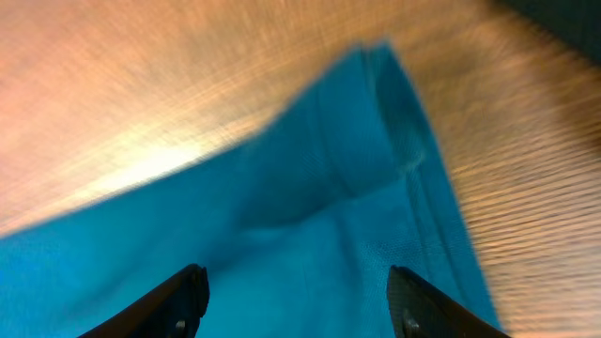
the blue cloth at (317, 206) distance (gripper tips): 0.053 m
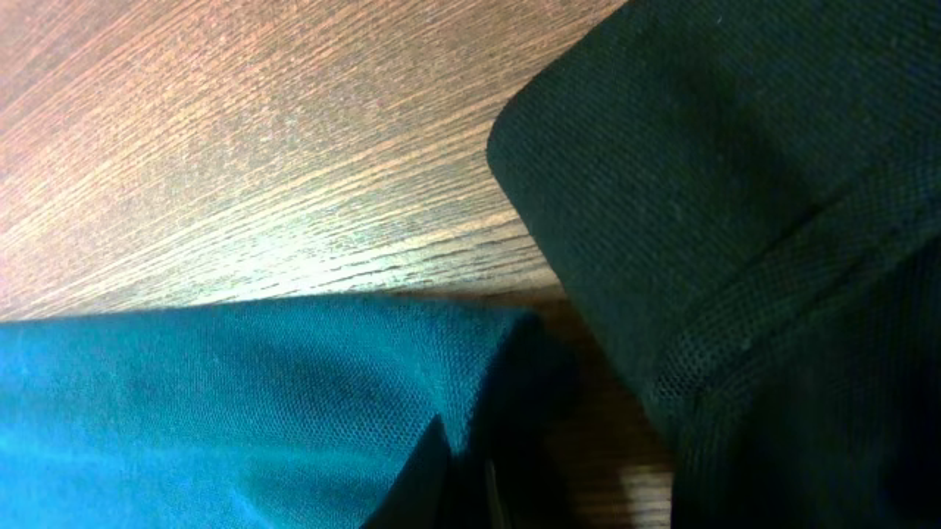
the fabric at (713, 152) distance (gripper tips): 0.069 m
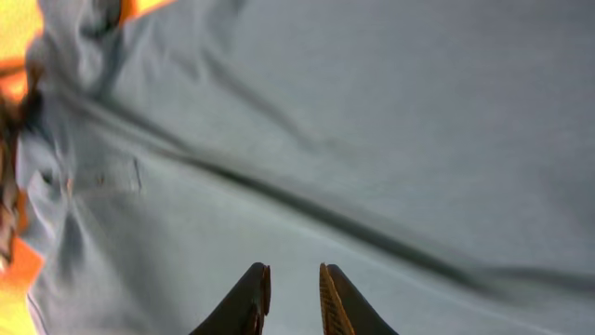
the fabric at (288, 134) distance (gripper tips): 0.189 m
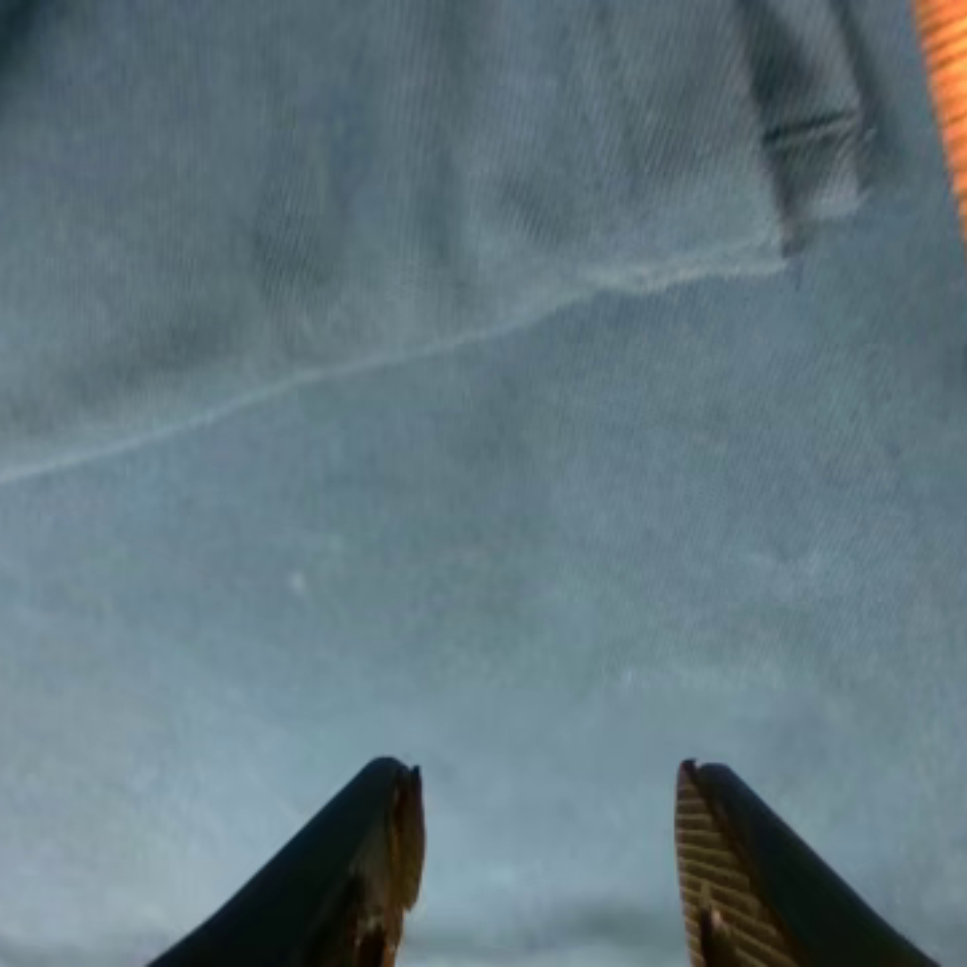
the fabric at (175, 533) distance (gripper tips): 0.132 m
